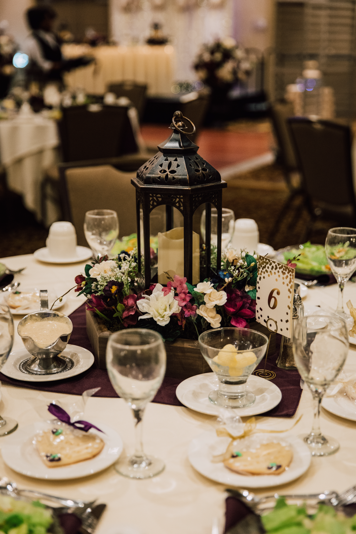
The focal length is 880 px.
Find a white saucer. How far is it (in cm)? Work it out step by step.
Location: (234, 479)
Edges: (188, 456), (309, 463)
Span in the image = √((309 − 188)² + (463 − 456)²) = 121 px
Actual span ≈ 16.2 cm
Distance from the camera = focal length × actual span / span in the image = 880 × 16.2 / 121 = 117.8 cm
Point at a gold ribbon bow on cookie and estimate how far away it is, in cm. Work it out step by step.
Location: (246, 432)
Edges: (212, 457), (302, 414)
Span in the image = √((302 − 212)² + (457 − 414)²) = 100 px
Actual span ≈ 13.6 cm
Distance from the camera = focal length × actual span / span in the image = 880 × 13.6 / 100 = 119.7 cm
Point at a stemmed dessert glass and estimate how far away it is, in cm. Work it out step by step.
Location: (137, 388)
Edges: (135, 328), (140, 478)
Span in the image = √((140 − 135)² + (478 − 328)²) = 150 px
Actual span ≈ 19.4 cm
Distance from the camera = focal length × actual span / span in the image = 880 × 19.4 / 150 = 113.8 cm
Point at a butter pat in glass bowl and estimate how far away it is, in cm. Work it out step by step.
Location: (233, 363)
Edges: (232, 407), (233, 328)
Span in the image = √((233 − 232)² + (407 − 328)²) = 79 px
Actual span ≈ 11.9 cm
Distance from the camera = focal length × actual span / span in the image = 880 × 11.9 / 79 = 132.6 cm
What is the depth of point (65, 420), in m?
1.226
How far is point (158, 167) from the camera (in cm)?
146.7
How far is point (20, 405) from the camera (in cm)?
134.9
